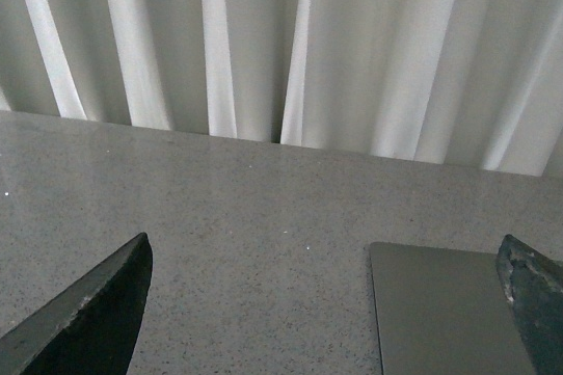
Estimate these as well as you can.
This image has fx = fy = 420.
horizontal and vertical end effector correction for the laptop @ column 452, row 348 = right: 15 cm / down: 28 cm
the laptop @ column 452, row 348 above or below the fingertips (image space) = below
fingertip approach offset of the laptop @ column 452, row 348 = 17 cm
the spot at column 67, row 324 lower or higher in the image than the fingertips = lower
